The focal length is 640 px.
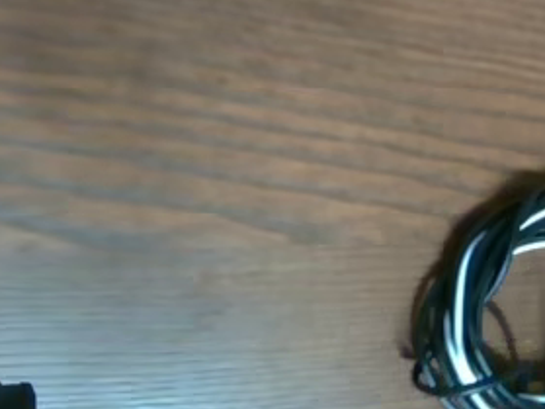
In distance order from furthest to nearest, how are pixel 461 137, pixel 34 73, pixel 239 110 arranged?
1. pixel 461 137
2. pixel 239 110
3. pixel 34 73

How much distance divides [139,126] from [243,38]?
0.058 m

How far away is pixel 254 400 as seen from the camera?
11.15 inches

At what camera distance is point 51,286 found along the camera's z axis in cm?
25.8

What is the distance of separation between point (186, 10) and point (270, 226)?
9.8 centimetres

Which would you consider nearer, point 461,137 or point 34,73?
point 34,73

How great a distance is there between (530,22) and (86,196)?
0.229 metres

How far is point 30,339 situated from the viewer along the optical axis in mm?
257

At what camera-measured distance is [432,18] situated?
0.296 meters

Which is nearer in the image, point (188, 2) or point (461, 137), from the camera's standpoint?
point (188, 2)

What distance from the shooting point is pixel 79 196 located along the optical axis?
0.259 meters

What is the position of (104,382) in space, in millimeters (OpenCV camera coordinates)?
(-68, 72, 266)

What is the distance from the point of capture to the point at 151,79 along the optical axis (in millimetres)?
264

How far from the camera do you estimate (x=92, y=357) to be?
26.4 centimetres

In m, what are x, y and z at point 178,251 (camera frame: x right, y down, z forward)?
(-0.039, 0.020, 0.271)

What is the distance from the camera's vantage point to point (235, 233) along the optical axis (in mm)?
277

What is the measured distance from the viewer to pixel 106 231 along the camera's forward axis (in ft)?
0.862

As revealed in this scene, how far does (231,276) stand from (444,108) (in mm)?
129

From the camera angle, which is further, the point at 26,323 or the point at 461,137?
the point at 461,137

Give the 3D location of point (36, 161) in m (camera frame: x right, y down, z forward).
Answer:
(-0.091, -0.017, 0.254)

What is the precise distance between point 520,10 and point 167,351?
23.5 centimetres

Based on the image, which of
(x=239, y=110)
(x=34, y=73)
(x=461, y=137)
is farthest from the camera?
(x=461, y=137)

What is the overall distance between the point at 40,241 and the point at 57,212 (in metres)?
0.013
